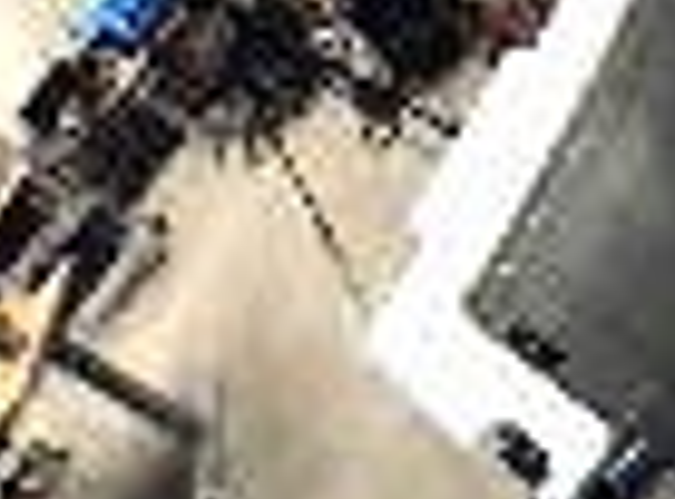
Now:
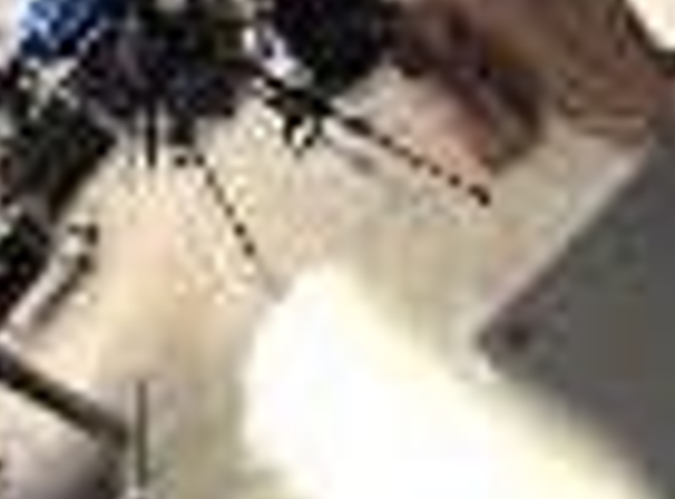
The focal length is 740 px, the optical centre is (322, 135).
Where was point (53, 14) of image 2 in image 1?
[128, 8]
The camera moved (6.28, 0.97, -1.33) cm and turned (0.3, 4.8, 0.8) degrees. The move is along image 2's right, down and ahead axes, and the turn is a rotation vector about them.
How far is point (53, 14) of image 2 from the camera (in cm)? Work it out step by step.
Same point in image 1: (128, 8)
Lens distortion: too large to triangulate
Depth by eye ≈ 451.6 cm
